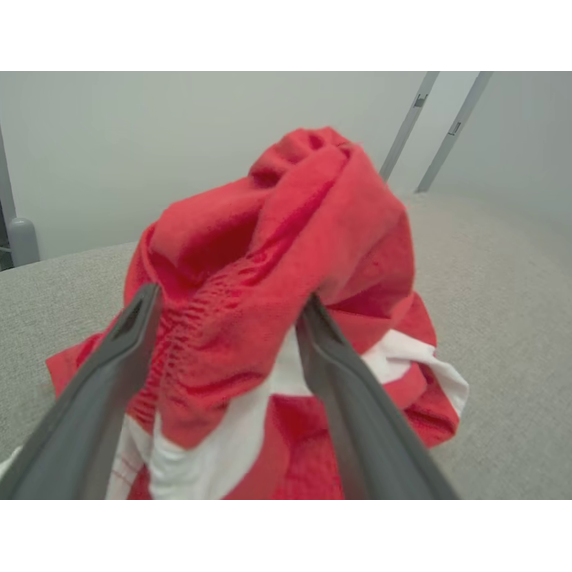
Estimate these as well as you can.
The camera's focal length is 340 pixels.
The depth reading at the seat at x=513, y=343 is 34.8 centimeters.
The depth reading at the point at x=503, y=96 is 82.9 centimeters.
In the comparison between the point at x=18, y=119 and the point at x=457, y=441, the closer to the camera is the point at x=457, y=441.
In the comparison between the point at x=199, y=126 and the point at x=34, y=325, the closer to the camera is the point at x=34, y=325.
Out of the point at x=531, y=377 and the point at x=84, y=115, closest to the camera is the point at x=531, y=377.
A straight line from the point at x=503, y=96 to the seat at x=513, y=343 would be 74.6 centimeters long.
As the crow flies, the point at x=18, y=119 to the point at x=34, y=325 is 34.4 centimeters.
